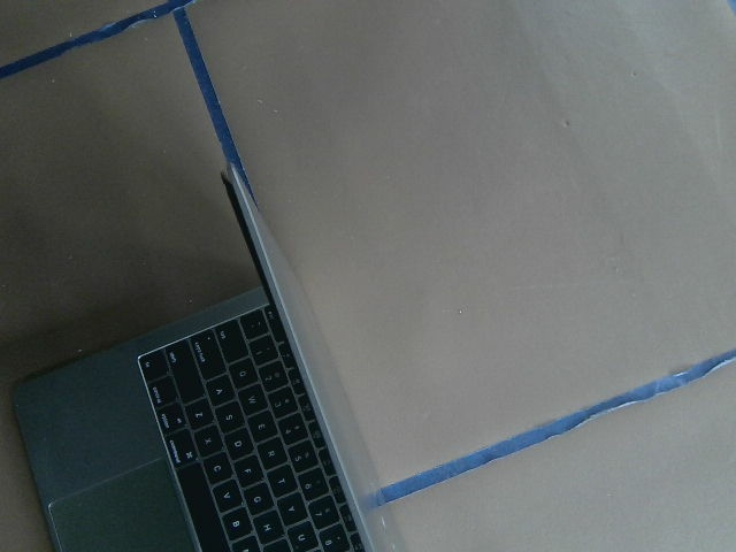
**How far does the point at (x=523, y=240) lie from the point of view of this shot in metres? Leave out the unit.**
0.384

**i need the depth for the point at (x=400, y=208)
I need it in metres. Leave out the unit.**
0.392

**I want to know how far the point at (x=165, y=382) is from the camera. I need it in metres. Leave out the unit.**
0.376

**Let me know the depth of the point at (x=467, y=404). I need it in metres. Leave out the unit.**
0.369

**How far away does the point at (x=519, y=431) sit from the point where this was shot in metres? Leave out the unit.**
0.365

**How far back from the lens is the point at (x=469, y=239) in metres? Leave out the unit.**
0.386

